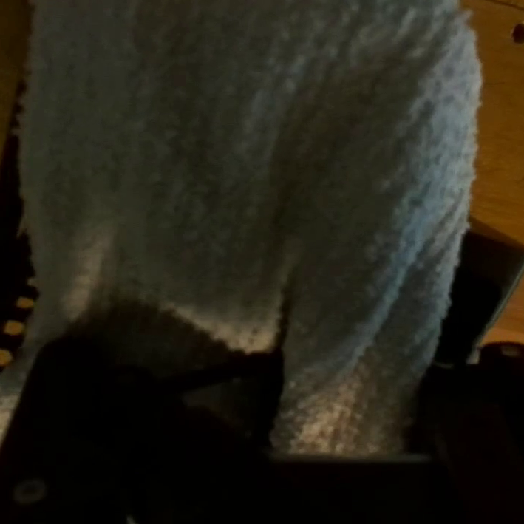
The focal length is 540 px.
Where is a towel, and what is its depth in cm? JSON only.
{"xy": [247, 129], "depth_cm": 11.2}
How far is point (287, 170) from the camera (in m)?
0.115
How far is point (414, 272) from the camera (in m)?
0.111
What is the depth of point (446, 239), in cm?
11.0
